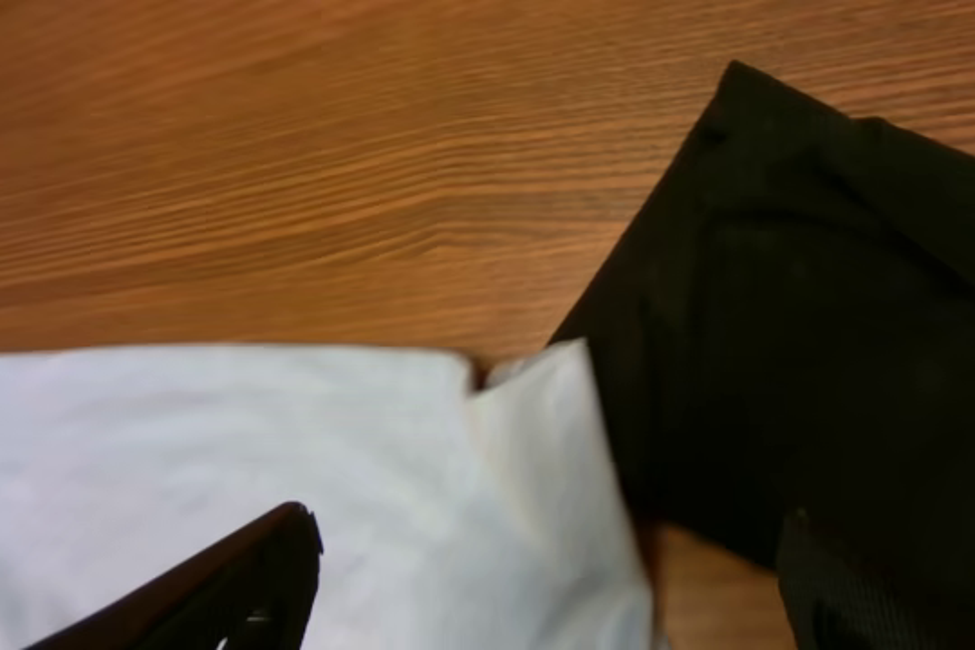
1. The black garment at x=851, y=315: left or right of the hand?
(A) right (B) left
(A) right
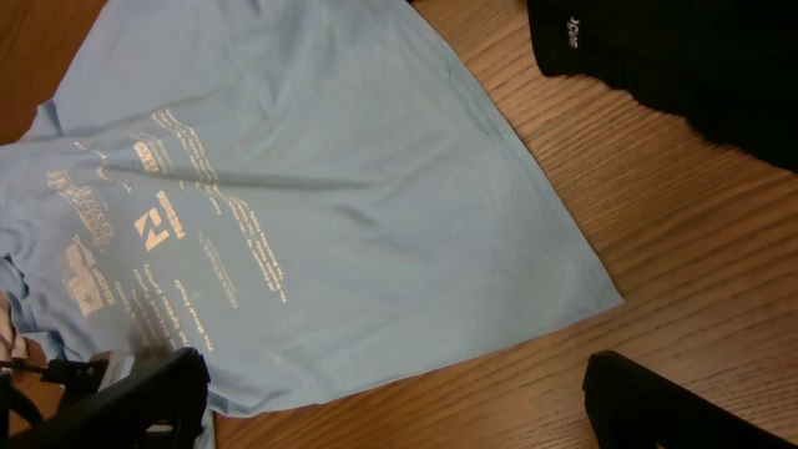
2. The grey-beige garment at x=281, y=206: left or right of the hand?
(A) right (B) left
(B) left
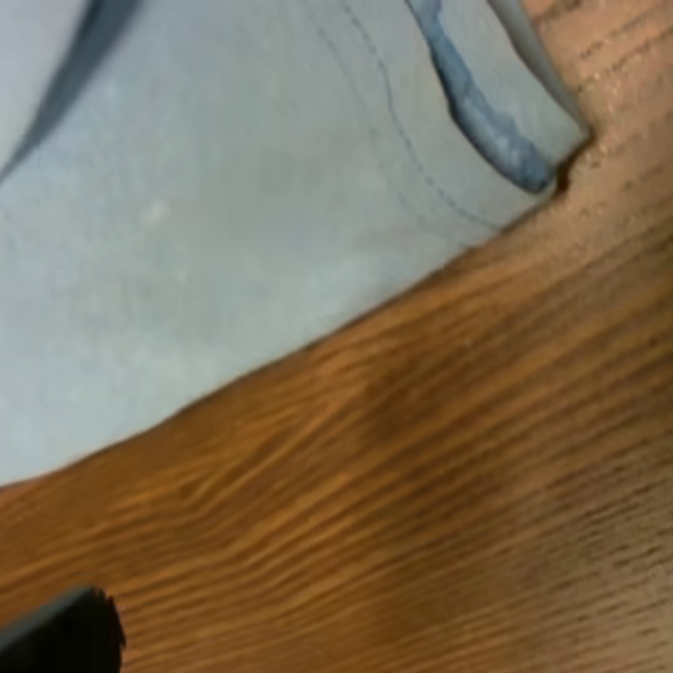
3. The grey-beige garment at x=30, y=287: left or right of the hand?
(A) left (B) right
(A) left
